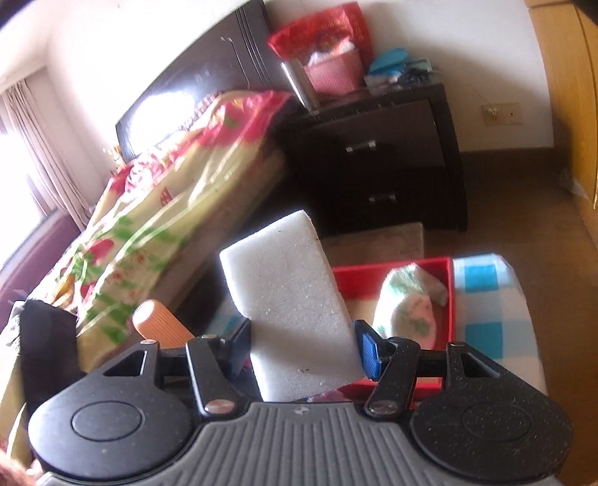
1. distance from camera to the spot at pixel column 529, row 203?
a) 71 cm
b) 35 cm
a) 71 cm
2. What is the depth value of the spot at pixel column 327, row 320?
a) 12 cm
b) 22 cm
a) 12 cm
3. The spot at pixel column 236, row 198 is further than the spot at pixel column 462, row 278 by how much?
a) 18 cm
b) 33 cm
b) 33 cm
4. What's the range from the camera to the spot at pixel column 518, row 160?
a) 50 cm
b) 80 cm
b) 80 cm
5. Guess how far the spot at pixel column 169, row 120 is from the lens.
a) 129 cm
b) 253 cm
a) 129 cm
6. Say the depth of the spot at pixel column 145, row 172.
a) 208 cm
b) 111 cm
c) 392 cm
b) 111 cm
